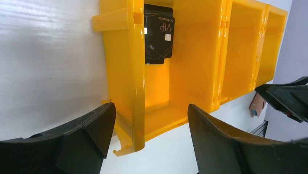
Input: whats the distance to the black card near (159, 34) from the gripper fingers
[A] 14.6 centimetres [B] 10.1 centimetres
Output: [B]
